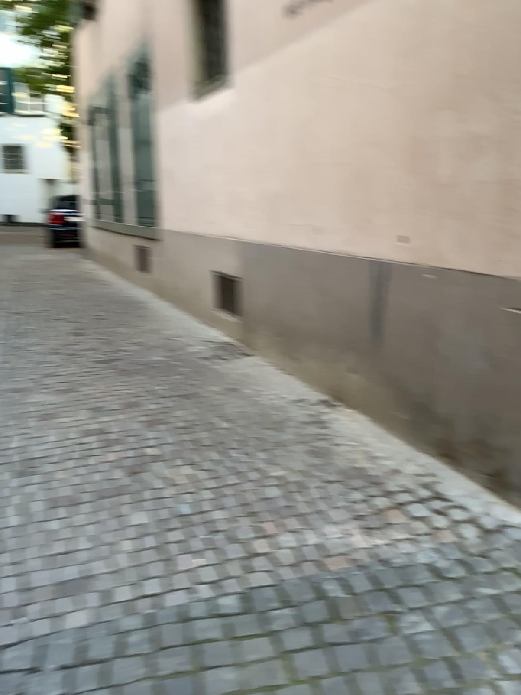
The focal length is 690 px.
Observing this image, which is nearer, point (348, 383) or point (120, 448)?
point (120, 448)

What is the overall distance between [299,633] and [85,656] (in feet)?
2.02

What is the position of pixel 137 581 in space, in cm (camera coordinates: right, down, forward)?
(-42, 79, 239)

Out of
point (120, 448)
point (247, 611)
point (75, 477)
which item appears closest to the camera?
point (247, 611)

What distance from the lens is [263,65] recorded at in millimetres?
4463

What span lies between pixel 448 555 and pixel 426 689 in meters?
0.67

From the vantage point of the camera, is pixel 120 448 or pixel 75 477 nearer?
pixel 75 477

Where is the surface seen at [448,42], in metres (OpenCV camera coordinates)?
(0.82, -1.32, 2.91)

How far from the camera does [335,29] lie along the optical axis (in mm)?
3701

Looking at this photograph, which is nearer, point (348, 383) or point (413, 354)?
point (413, 354)

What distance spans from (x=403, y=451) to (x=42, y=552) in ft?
5.59

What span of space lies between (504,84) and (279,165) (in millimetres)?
1961

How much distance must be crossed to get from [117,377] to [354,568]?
9.05 ft

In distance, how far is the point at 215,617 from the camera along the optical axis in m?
2.18

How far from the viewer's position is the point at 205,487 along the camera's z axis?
3107mm

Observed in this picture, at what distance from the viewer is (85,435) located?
3780 mm

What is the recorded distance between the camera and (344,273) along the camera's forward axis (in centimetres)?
384

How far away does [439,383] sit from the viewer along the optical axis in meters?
3.17

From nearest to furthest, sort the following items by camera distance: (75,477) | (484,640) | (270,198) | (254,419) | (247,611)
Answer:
(484,640), (247,611), (75,477), (254,419), (270,198)

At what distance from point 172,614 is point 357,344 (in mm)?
2089

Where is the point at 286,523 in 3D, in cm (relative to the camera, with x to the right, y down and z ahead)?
(10, 69, 275)

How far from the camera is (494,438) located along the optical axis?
295 cm

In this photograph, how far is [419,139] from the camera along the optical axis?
3.16 meters
